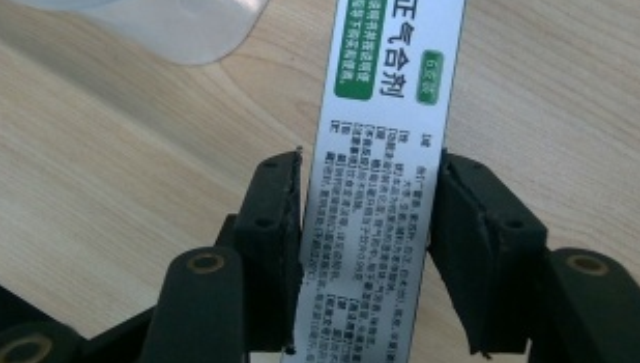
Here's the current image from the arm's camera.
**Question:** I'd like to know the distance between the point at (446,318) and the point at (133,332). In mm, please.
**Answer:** I'd say 151 millimetres.

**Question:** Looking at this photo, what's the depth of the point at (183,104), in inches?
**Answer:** 7.6 inches.

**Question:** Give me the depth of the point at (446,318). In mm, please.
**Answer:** Roughly 190 millimetres.

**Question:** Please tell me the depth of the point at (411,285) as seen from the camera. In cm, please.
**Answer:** Around 9.8 centimetres.

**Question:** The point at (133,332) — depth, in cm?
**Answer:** 6.8 centimetres from the camera.

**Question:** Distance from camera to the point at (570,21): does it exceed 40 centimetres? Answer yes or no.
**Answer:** No

